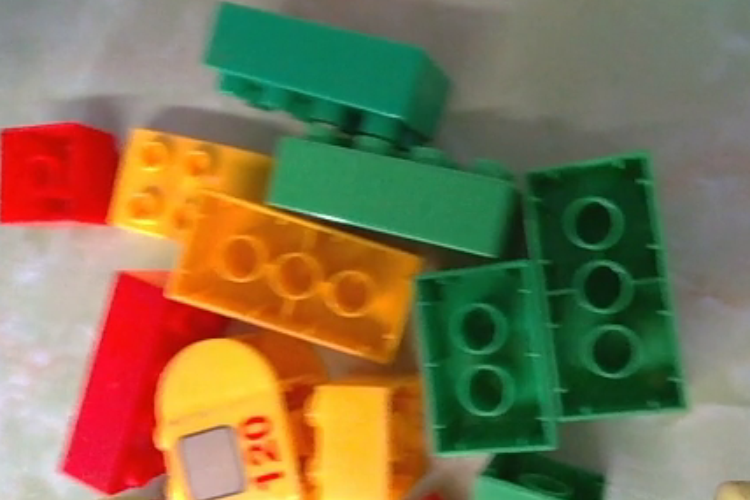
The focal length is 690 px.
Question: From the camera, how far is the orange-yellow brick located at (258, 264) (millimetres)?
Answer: Roughly 192 millimetres.

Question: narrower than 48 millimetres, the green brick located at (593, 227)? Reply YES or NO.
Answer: YES

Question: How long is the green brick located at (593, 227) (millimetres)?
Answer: around 63 millimetres

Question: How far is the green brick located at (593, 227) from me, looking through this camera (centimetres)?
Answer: Looks like 17.5 centimetres.

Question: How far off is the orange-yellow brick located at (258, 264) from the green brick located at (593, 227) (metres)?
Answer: Just about 0.092 metres.

